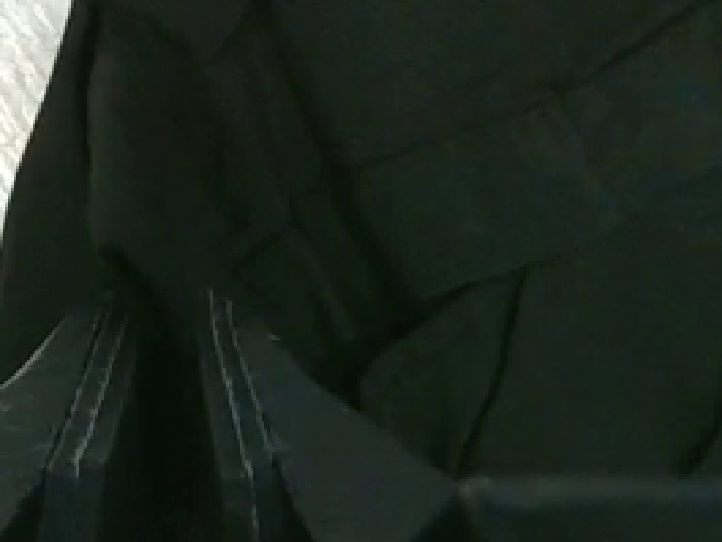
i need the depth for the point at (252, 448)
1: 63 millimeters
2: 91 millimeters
2
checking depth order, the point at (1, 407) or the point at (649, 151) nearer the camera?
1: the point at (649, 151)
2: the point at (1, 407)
2
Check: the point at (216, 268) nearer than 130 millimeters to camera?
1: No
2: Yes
1
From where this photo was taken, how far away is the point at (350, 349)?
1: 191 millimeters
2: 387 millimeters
1
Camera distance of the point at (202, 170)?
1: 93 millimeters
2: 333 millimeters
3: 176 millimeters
3
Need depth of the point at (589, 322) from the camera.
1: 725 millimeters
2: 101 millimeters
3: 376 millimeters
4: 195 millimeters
4
